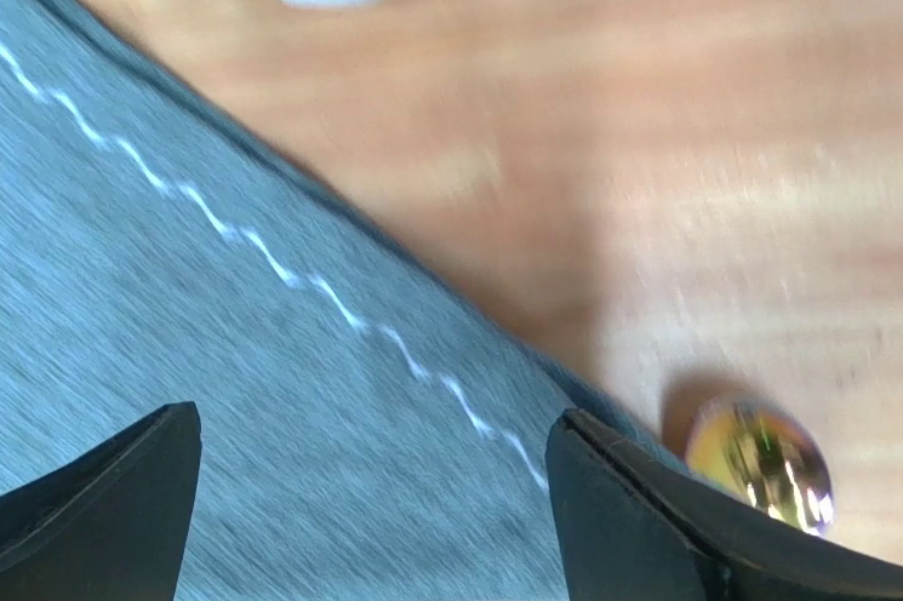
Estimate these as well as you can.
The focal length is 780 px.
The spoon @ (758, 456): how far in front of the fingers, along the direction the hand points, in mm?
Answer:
Estimated 13 mm.
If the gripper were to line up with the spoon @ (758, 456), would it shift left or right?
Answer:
Right, no doubt.
